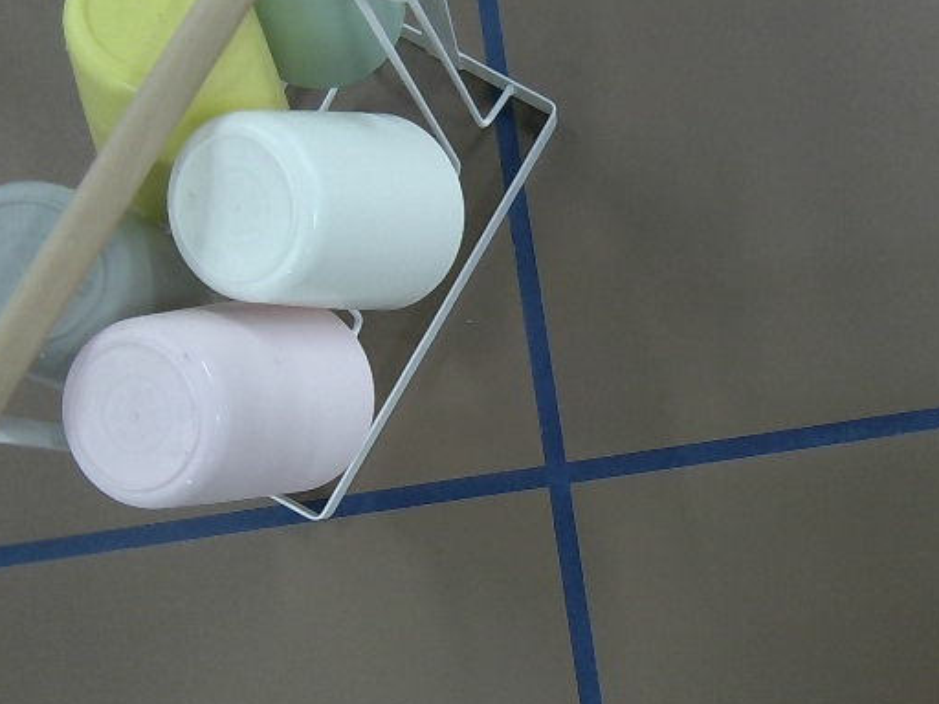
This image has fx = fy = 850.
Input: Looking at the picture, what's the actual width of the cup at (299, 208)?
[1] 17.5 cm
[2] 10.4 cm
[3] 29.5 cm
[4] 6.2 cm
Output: 4
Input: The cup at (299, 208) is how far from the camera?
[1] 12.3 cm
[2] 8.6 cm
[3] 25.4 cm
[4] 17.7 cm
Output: 3
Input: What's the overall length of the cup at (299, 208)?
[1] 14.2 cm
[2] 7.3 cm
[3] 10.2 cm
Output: 3
